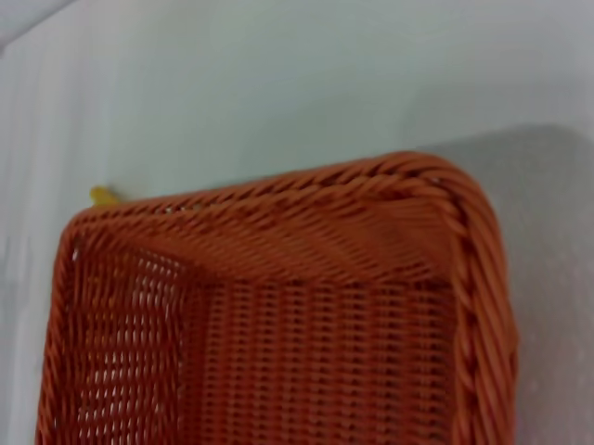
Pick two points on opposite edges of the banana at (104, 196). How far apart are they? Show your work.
Physical size ≈ 2.2 cm
Opposite edges: (90, 196), (116, 196)
Apparent size = 116 - 90 = 26 px
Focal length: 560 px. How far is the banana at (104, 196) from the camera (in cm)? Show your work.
Distance from the camera = focal length · physical size / apparent size = 560 · 2.2 / 26 = 47.4 cm
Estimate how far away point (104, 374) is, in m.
0.333
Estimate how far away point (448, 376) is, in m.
0.274
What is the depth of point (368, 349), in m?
0.298
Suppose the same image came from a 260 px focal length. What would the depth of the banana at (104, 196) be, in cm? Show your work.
Distance from the camera = focal length · physical size / apparent size = 260 · 2.2 / 26 = 22.0 cm
